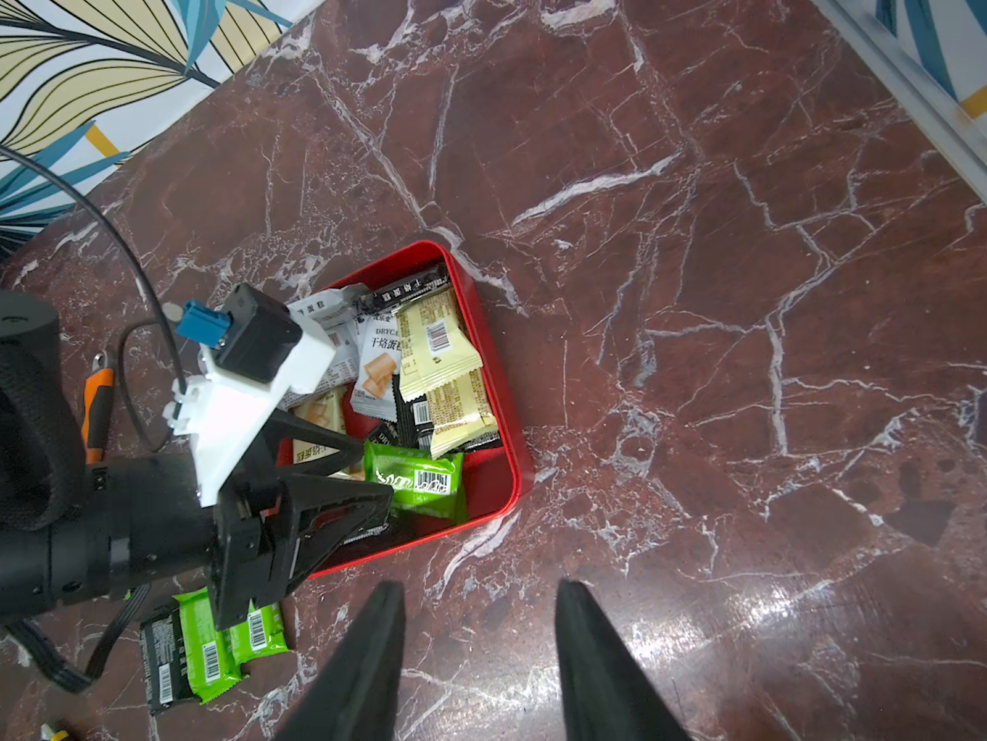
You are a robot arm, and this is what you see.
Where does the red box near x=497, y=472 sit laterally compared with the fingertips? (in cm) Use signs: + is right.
+1.3
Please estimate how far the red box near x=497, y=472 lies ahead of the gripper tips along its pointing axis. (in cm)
18.3
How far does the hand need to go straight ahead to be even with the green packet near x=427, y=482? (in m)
0.166
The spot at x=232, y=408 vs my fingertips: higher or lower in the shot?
higher
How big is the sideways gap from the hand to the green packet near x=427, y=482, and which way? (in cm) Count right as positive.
-3.7
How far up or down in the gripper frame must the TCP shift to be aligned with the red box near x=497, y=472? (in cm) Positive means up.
-11.9
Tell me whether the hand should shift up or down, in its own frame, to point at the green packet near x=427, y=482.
down
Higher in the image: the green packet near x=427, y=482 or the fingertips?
the green packet near x=427, y=482
